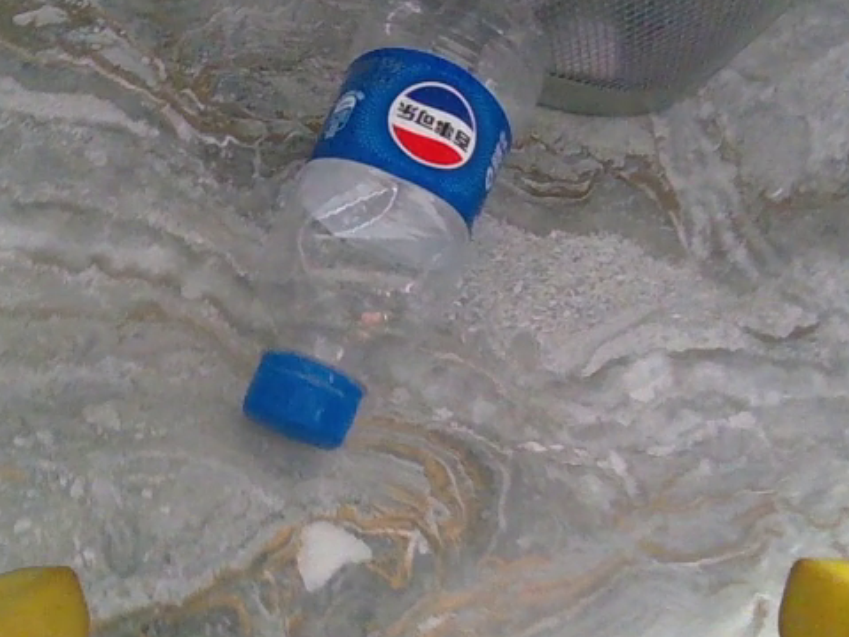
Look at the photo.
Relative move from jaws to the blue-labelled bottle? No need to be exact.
1 inch left, 1 inch up, 4 inches forward
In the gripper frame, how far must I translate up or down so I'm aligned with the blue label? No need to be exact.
2 inches up
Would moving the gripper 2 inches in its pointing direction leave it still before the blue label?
yep
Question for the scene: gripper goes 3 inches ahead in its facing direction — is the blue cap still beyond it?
yep
